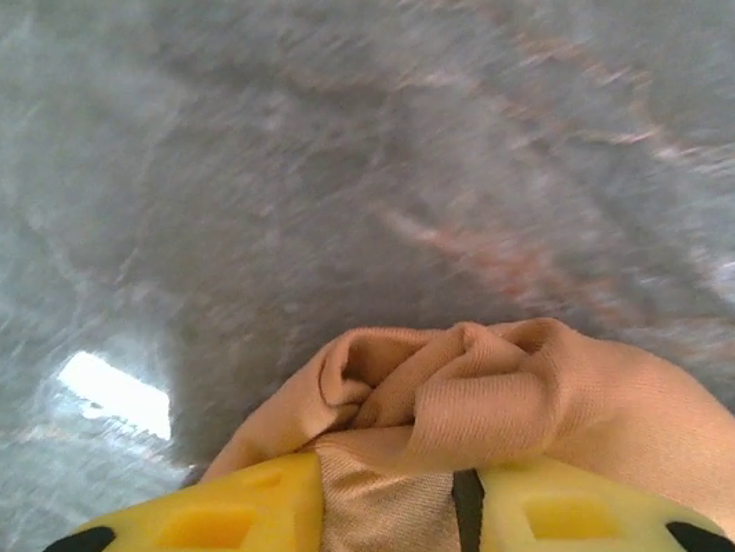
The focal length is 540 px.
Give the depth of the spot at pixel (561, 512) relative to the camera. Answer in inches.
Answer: 2.8in.
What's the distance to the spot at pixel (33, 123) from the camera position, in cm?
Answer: 7.2cm.
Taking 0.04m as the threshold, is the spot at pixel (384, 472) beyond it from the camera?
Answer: Yes.
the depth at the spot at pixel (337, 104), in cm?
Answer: 7.8cm.
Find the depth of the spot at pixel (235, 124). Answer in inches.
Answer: 3.0in.
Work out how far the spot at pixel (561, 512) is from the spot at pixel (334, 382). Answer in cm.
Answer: 3.6cm.
